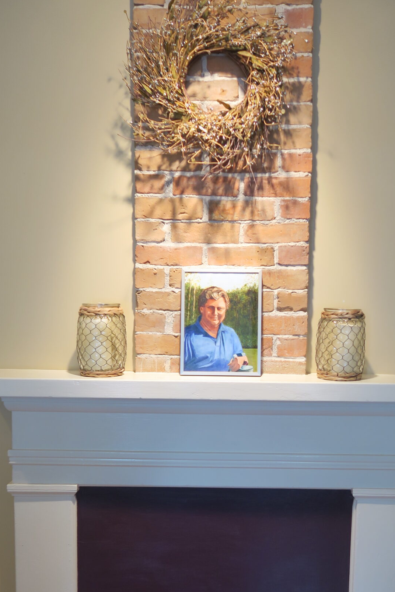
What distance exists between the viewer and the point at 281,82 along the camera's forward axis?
6.33ft

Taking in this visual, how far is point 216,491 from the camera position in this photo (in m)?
1.95

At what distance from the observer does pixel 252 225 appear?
1.96 m

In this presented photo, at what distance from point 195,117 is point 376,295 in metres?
0.78

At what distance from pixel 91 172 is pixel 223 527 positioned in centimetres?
119

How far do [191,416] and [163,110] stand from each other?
922 millimetres

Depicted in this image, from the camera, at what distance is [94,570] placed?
6.46 feet

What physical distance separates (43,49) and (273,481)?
1502mm

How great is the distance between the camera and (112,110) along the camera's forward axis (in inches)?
80.5

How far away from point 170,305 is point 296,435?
0.56 metres

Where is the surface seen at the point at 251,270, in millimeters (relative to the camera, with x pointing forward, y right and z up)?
(1940, 166, 74)

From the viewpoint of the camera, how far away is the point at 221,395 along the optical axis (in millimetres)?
1814

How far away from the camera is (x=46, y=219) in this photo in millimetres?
2057

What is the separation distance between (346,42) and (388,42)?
131 mm

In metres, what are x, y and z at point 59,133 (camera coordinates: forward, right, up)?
(2.05, -0.42, 0.50)

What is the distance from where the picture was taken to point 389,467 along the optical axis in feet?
6.27

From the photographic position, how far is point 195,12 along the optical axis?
193 cm

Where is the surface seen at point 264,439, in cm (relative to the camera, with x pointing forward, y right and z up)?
(192, 21, -44)
